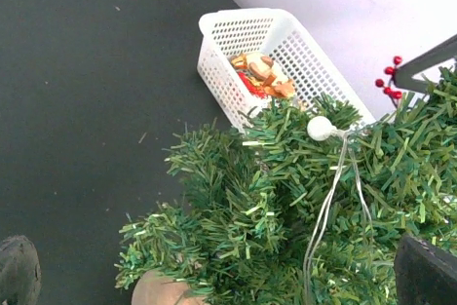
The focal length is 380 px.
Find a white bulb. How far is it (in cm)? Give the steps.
Location: (320, 128)
Endpoints: (311, 119), (327, 137)
Size in pixels = √((327 - 311)² + (137 - 119)²) = 24 px
Real size ≈ 1.5 cm
Depth = focal length · real size / size in pixels = 380 · 1.5 / 24 = 23.8 cm
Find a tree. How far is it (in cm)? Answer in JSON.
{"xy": [238, 240], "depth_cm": 24.5}
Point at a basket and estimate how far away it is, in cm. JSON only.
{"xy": [272, 31], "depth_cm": 79.3}
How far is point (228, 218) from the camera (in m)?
0.247
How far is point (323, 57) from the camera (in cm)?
76.0
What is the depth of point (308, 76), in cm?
78.1
